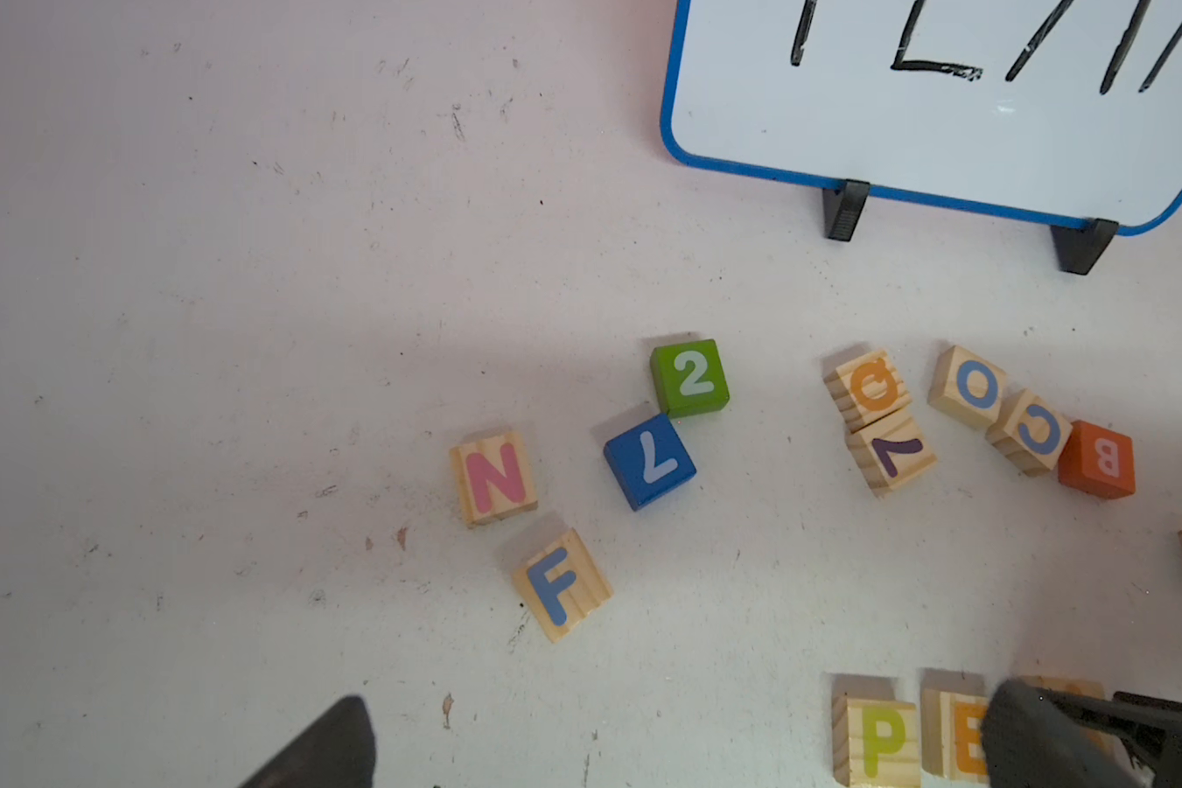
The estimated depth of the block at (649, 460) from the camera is 25 cm.
